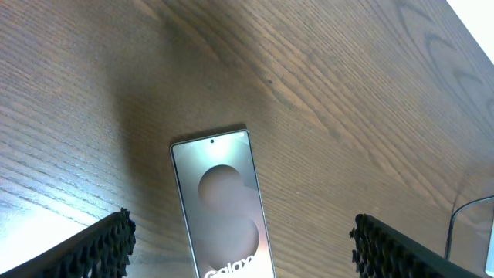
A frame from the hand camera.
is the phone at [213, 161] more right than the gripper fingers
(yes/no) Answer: no
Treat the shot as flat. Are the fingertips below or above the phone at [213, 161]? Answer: below
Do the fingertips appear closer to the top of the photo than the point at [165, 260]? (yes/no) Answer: yes
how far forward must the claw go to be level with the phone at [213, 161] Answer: 0.131 m
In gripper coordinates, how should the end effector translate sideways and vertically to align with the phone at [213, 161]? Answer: left: 0.032 m; down: 0.049 m
